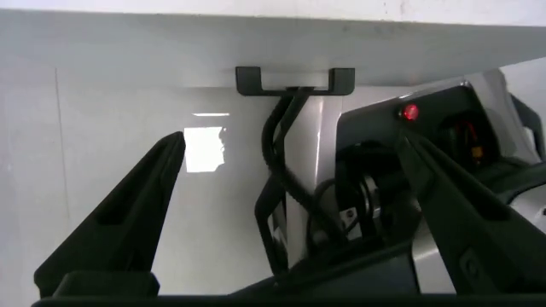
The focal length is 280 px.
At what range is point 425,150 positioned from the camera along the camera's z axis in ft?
0.341

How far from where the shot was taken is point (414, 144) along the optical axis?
107mm
